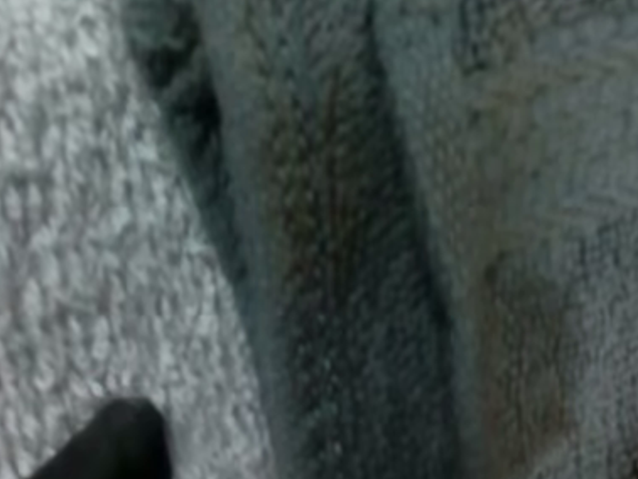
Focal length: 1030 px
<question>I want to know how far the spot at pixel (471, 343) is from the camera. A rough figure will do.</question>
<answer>14 centimeters.</answer>
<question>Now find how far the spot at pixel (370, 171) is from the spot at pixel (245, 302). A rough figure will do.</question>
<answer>About 2 centimeters.</answer>
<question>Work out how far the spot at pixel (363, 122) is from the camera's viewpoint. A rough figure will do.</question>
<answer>Depth: 12 centimeters.</answer>
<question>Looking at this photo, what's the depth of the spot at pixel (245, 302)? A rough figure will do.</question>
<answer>The camera is 12 centimeters from the spot at pixel (245, 302).</answer>
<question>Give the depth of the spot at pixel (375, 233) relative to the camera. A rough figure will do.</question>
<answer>I'd say 13 centimeters.</answer>
